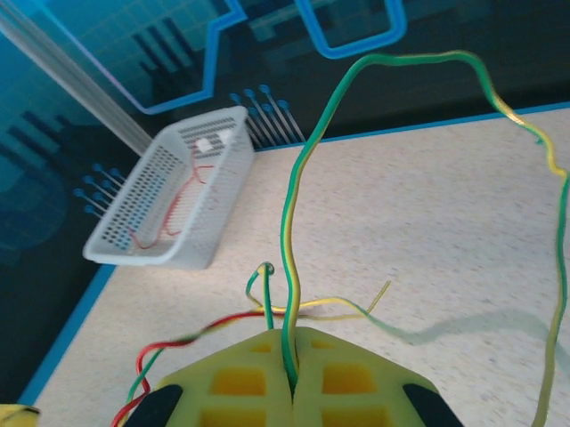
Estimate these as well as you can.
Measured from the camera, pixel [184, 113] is 30.0 in away.
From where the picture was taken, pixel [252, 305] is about 20.4 in away.
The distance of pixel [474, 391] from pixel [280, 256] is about 12.1 in.
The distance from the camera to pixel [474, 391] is 13.0 in.
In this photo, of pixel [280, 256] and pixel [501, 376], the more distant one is pixel [280, 256].
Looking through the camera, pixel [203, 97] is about 27.5 in away.
